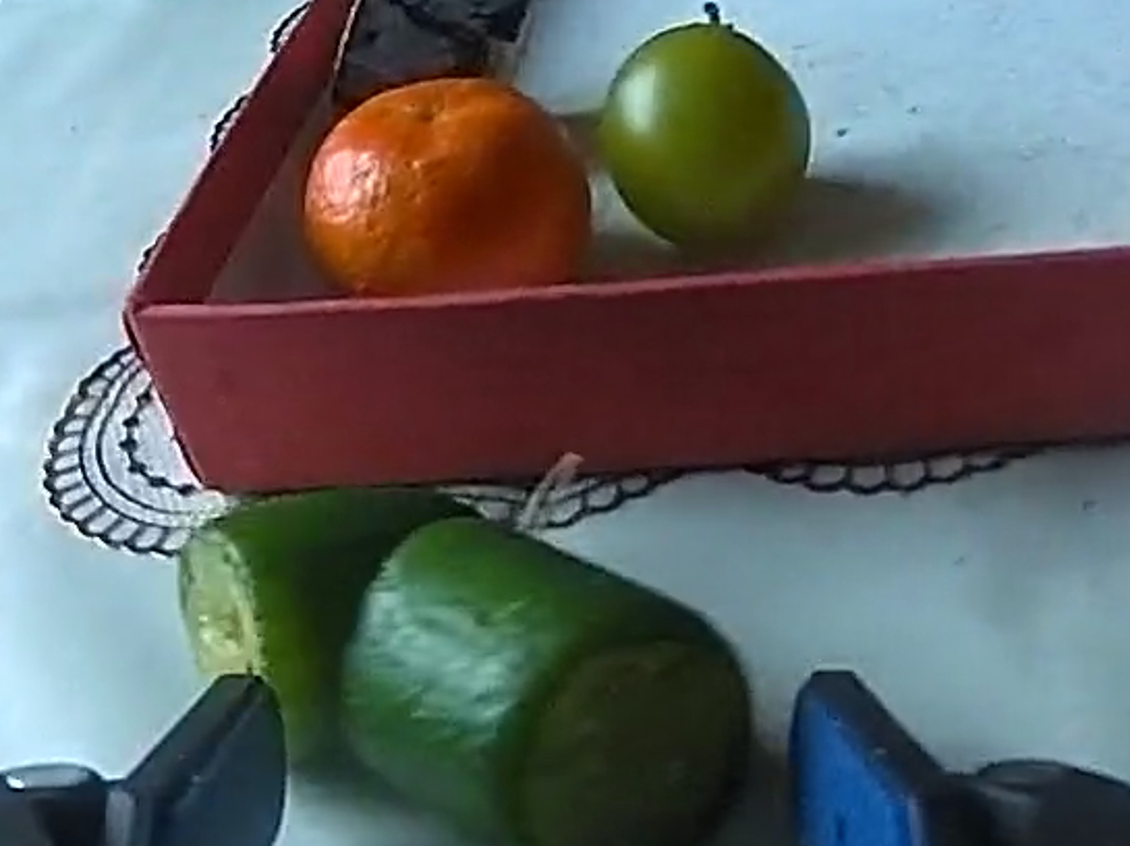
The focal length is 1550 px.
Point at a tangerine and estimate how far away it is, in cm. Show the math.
Location: (444, 181)
Endpoints: (305, 185), (589, 185)
Apparent size = 589 - 305 = 284 px
Real size ≈ 4.4 cm
Depth = focal length · real size / apparent size = 1550 · 4.4 / 284 = 24.0 cm
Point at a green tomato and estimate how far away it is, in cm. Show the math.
Location: (697, 117)
Endpoints: (621, 70), (788, 204)
Apparent size = √((788 - 621)² + (204 - 70)²) = 214 px
Real size ≈ 3.4 cm
Depth = focal length · real size / apparent size = 1550 · 3.4 / 214 = 24.6 cm
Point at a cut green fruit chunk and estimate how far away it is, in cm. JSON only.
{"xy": [525, 697], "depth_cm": 13.8}
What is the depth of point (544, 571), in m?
0.15
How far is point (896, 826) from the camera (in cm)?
10.2
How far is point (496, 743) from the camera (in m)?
0.14
